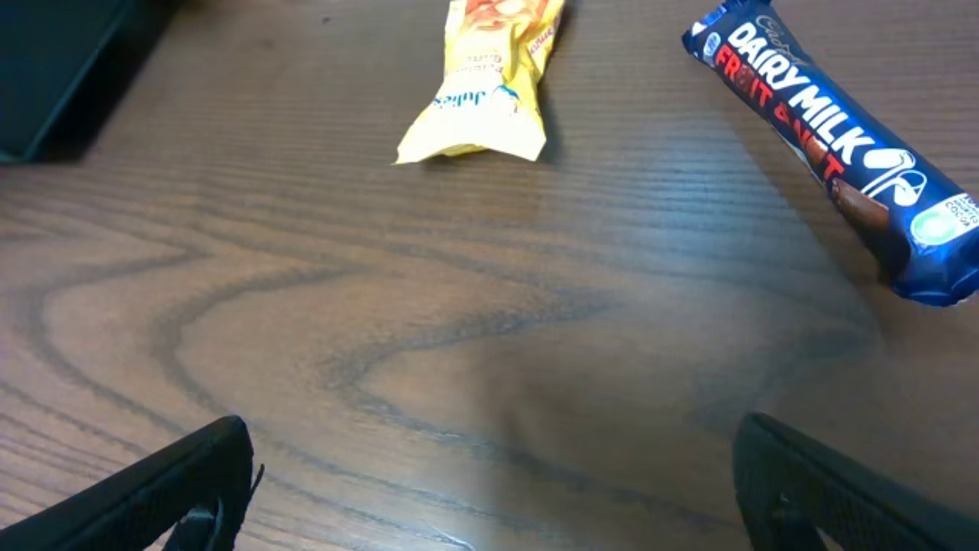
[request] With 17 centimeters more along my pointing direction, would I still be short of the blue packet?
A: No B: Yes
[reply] A: No
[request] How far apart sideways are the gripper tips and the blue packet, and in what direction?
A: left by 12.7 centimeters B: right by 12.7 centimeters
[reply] B: right by 12.7 centimeters
